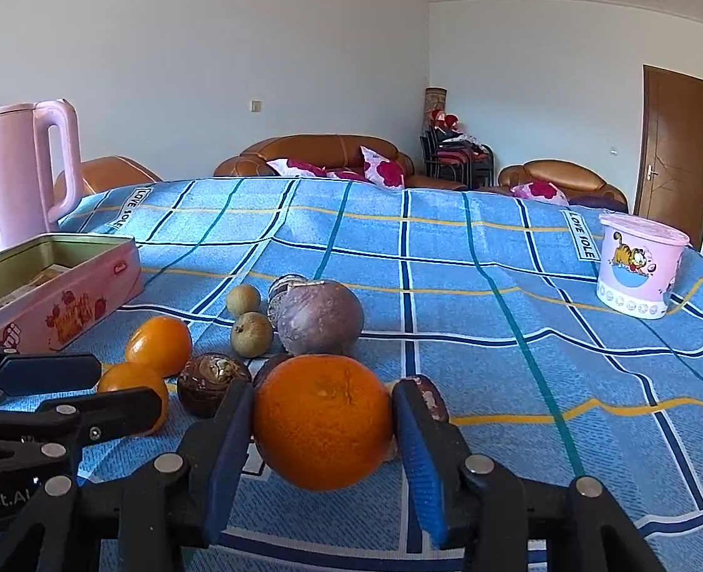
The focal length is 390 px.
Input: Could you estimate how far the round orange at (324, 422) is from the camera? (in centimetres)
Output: approximately 10.2 centimetres
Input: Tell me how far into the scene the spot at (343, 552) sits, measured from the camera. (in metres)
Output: approximately 0.110 metres
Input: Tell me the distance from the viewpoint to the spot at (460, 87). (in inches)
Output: approximately 157.4 inches
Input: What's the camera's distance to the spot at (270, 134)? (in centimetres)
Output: approximately 282.7 centimetres
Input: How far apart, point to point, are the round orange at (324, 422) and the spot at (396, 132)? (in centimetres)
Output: approximately 425.5 centimetres
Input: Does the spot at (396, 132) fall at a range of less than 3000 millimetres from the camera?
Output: nope
